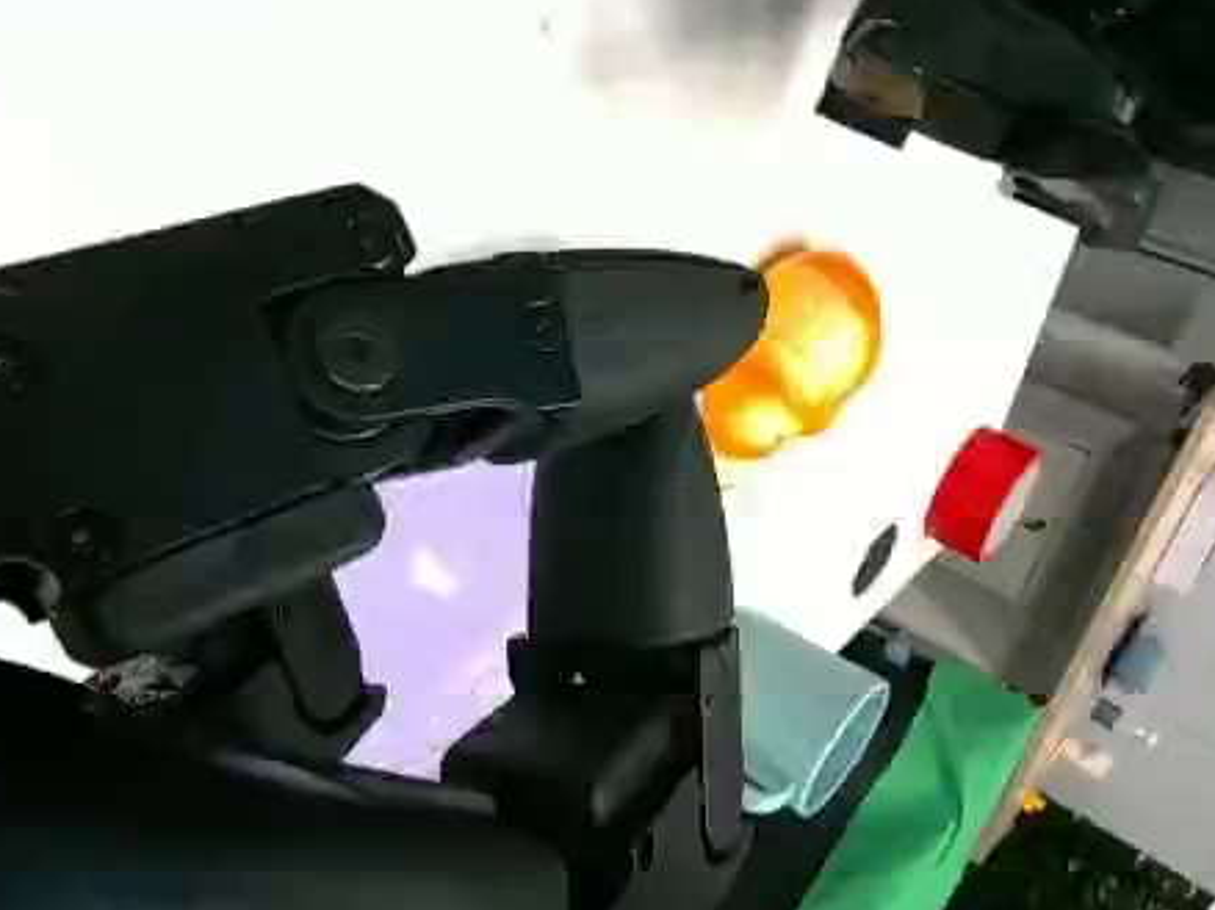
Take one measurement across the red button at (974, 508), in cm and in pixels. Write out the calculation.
Actual span ≈ 9.5 cm
Opposite edges: (953, 551), (1011, 435)
Apparent span = √((1011 - 953)² + (551 - 435)²) = 130 px
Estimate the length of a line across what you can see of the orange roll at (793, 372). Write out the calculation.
Actual span ≈ 8.7 cm
Opposite edges: (754, 460), (848, 254)
Apparent span = √((848 - 754)² + (460 - 254)²) = 226 px
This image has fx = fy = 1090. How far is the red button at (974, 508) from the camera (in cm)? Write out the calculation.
Distance from the camera = focal length · actual span / apparent span = 1090 · 9.5 / 130 = 79.7 cm
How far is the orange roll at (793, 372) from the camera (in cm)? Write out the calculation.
Distance from the camera = focal length · actual span / apparent span = 1090 · 8.7 / 226 = 42.0 cm
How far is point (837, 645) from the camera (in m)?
0.80
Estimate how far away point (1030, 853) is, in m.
3.66
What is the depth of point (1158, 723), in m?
2.46
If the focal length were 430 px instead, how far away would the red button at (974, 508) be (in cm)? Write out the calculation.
Distance from the camera = focal length · actual span / apparent span = 430 · 9.5 / 130 = 31.4 cm
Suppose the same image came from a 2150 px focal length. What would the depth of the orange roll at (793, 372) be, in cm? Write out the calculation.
Distance from the camera = focal length · actual span / apparent span = 2150 · 8.7 / 226 = 82.8 cm
